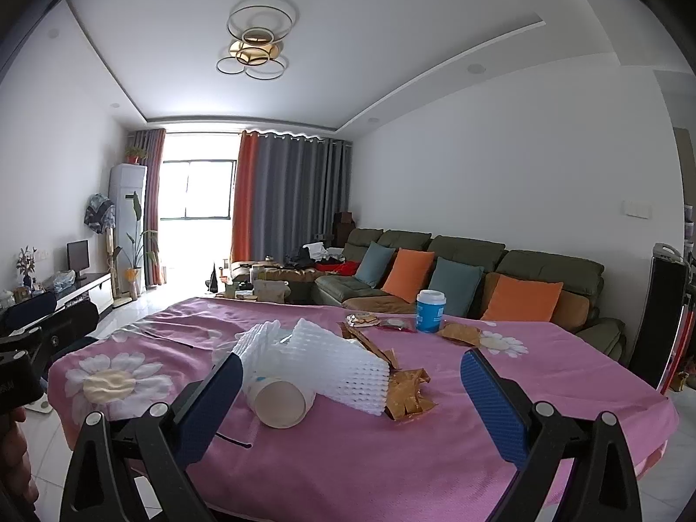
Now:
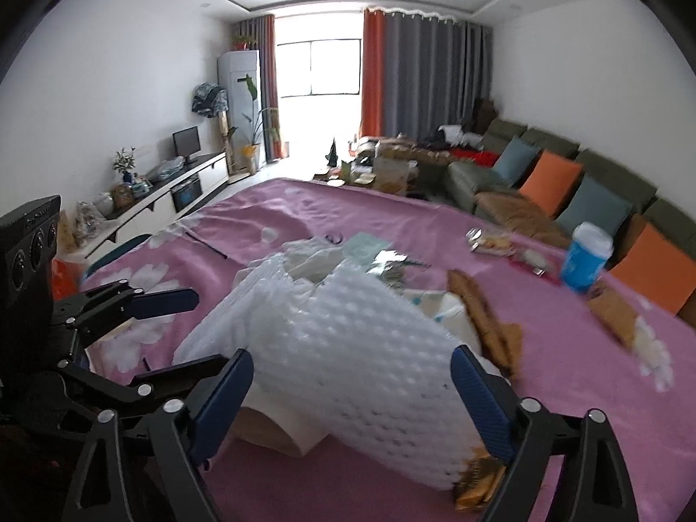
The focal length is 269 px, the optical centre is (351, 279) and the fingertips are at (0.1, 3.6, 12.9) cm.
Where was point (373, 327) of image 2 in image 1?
[322, 343]
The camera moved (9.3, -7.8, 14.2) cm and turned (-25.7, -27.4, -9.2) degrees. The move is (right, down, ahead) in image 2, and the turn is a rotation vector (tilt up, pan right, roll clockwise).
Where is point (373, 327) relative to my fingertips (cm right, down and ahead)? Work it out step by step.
Same point in image 1: (322, 343)
Lens distortion: small
Corrected for the turn = (322, 343) rotated by (25.7, 27.4, 9.2) degrees = (457, 224)
Shift in y = 224 - 327 = -103 px
Pixels from centre = 224 - 279 = -55 px
Depth = (focal length · move down - pixels from centre · move ahead) / shift = (269 · (-7.8) - (-55) · 14.2) / (-103) = (-2098.2 - (-781)) / (-103) = -1317.2 / (-103) = 12.8 cm
Right of the camera = (x - centre x) · depth / focal length = (373 - 351) · 12.8 / 269 = 1.0 cm
Down from the camera = (y - centre y) · depth / focal length = (327 - 279) · 12.8 / 269 = 2.3 cm
From the fingertips = (right, down, depth) - fingertips = (1.0, 2.3, 12.8) - (0.1, 3.6, 12.9) = (0.9, -1.3, -0.1) cm
Would closing now pinch that exact spot? maybe
